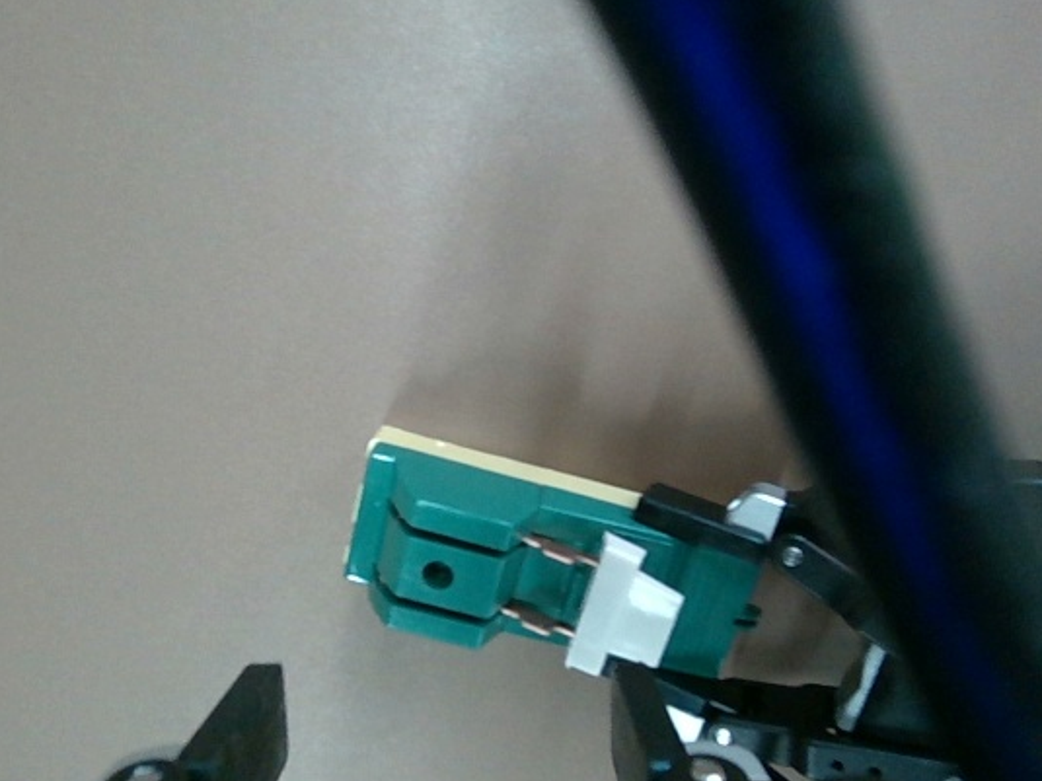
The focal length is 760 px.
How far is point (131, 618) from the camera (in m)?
0.27
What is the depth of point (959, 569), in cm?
17.7
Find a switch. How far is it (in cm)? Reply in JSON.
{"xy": [443, 542], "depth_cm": 20.0}
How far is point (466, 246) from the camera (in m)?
0.22
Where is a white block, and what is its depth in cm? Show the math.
Position in the image: (632, 612)
Edges: (585, 599), (673, 627)
Size in pixels = √((673 - 585)² + (627 - 599)²) = 92 px
Physical size ≈ 2.5 cm
Depth = focal length · physical size / size in pixels = 760 · 2.5 / 92 = 20.7 cm
